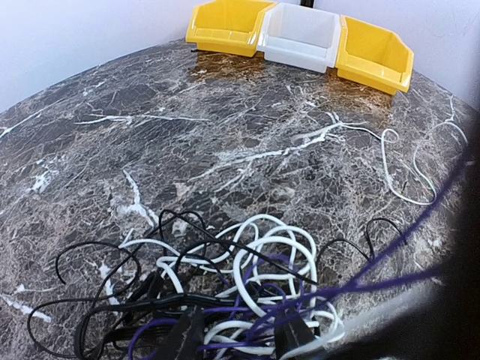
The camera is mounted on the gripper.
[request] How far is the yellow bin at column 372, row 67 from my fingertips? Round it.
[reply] 38 cm.
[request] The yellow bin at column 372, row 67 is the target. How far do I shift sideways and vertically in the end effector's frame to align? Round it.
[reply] Right: 20 cm; up: 11 cm.
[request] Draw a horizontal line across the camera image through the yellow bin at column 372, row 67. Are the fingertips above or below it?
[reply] Below.
